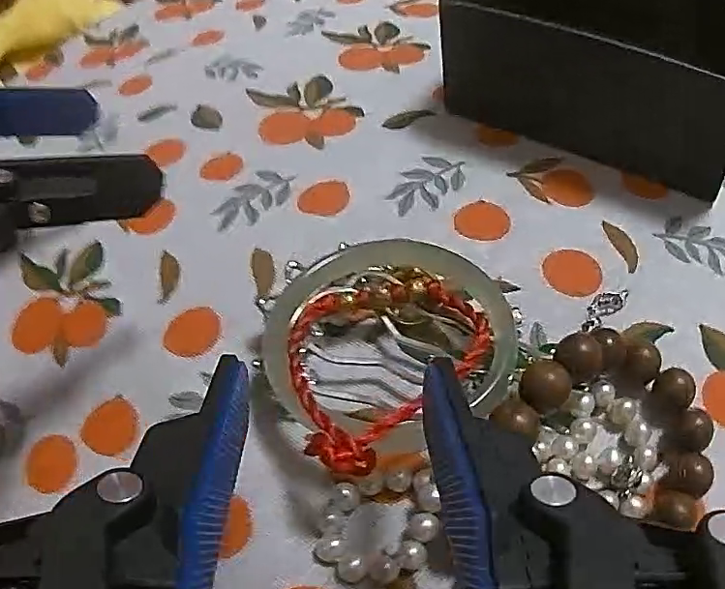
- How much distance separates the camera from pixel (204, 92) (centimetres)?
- 29.1 cm
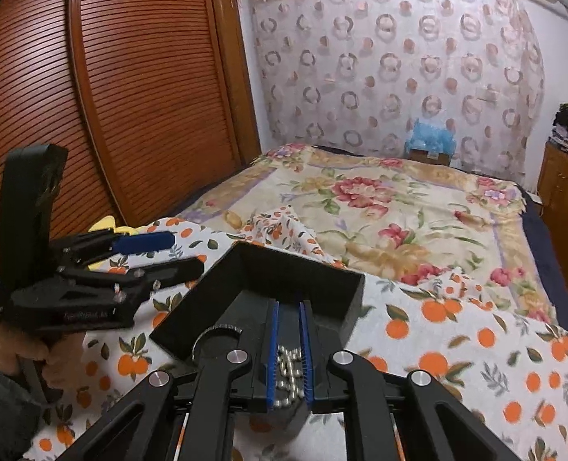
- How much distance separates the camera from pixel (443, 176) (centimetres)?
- 100.4 cm
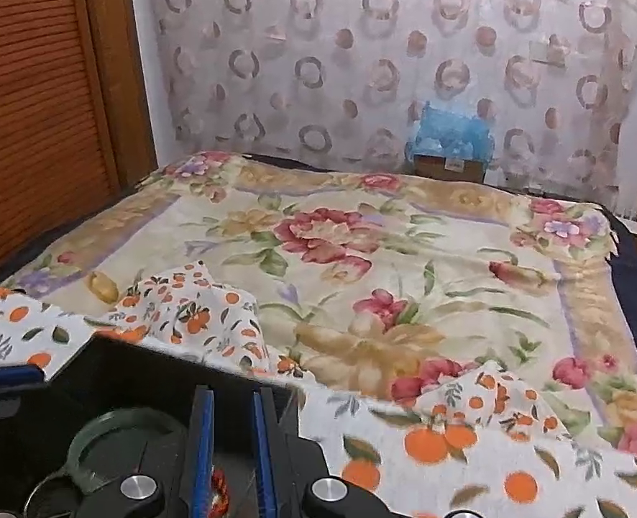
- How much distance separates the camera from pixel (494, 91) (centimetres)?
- 172.5 cm
